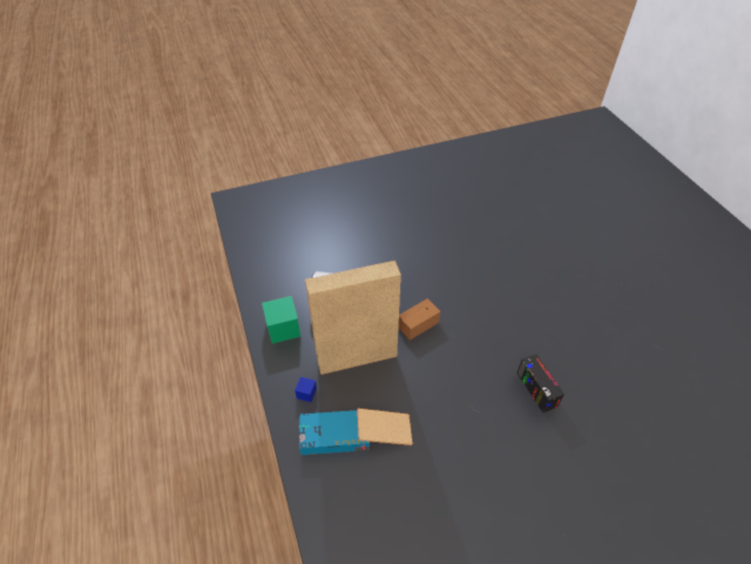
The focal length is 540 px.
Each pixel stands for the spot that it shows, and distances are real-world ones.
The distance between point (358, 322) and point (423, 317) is 15.6 centimetres.
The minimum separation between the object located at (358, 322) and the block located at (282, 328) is 6.0 centimetres.
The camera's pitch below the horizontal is 49°.
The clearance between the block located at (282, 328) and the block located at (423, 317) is 17.0 centimetres.
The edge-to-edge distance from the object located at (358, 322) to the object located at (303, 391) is 2.6 centimetres.
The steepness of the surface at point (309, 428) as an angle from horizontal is 0°.
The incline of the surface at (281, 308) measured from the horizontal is 0°.
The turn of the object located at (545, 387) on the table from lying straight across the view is 69°.
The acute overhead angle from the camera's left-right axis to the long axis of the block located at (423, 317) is 35°.
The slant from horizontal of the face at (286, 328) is 89°.
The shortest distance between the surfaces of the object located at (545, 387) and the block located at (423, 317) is 15.9 centimetres.
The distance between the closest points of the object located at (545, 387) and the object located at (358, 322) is 20.0 centimetres.
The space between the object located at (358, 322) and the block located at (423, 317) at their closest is 2.9 centimetres.
